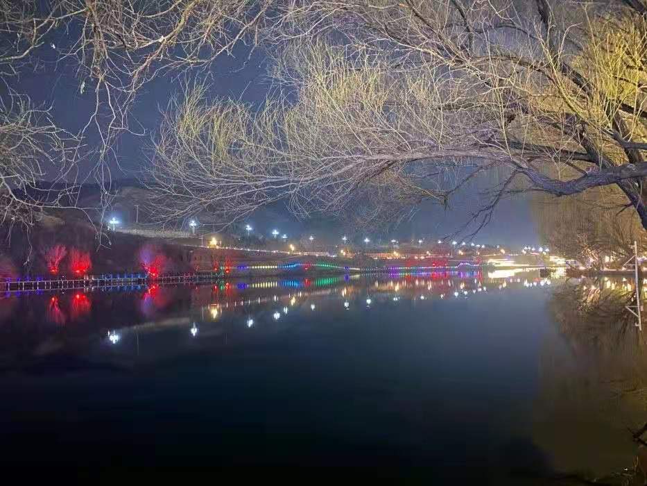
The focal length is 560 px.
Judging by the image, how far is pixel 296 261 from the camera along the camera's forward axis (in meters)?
73.3

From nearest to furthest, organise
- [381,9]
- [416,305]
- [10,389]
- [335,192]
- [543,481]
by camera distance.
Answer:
1. [543,481]
2. [381,9]
3. [335,192]
4. [10,389]
5. [416,305]

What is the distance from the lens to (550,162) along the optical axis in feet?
25.5

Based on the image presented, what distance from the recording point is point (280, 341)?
1208 cm

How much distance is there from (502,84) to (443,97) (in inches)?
26.8

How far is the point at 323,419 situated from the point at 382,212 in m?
3.31

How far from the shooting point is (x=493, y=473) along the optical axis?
4.54 meters

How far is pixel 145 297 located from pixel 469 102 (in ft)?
76.4

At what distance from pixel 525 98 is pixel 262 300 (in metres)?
19.5

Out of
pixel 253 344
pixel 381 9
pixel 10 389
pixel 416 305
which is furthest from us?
pixel 416 305

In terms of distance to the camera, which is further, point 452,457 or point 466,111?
point 466,111

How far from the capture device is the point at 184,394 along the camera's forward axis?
7.36 m

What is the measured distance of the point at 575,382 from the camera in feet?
24.4

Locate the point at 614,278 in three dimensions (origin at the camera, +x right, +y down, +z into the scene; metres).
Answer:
(18.20, 2.19, 35.03)

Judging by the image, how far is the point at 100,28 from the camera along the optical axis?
10.1 feet

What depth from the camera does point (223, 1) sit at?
3.96m

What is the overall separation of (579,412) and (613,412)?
0.36m

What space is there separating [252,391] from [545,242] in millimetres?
33824

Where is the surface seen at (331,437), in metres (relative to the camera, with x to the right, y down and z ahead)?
(0.08, 1.92, 5.52)

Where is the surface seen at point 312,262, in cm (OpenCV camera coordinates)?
(-146, 260, 7362)

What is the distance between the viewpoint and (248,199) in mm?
6469

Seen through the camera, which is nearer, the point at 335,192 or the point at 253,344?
the point at 335,192
